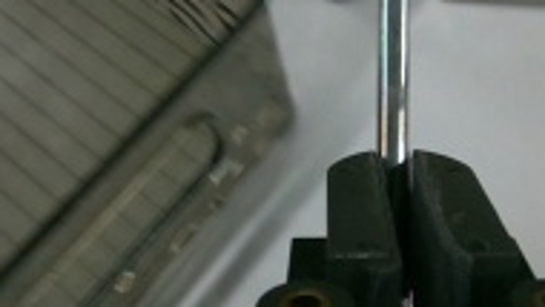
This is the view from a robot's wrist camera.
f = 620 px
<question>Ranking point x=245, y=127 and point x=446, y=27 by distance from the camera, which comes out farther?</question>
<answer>Point x=446, y=27.</answer>
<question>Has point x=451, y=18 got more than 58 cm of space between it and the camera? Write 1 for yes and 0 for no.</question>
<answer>0</answer>
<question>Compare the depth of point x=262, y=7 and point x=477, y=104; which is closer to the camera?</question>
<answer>Point x=262, y=7.</answer>
